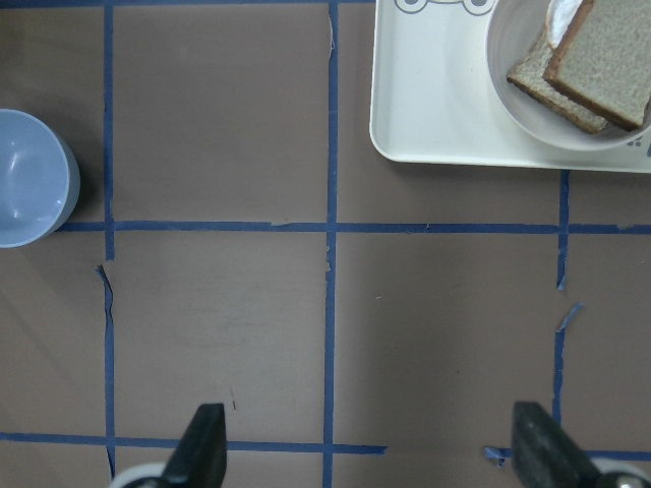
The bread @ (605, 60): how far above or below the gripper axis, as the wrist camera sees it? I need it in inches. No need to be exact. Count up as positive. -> 8
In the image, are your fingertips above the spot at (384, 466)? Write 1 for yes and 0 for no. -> 1
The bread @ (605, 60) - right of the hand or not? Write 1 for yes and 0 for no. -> 1
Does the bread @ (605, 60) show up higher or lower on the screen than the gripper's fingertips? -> higher
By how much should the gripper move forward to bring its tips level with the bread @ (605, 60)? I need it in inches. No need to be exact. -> 12
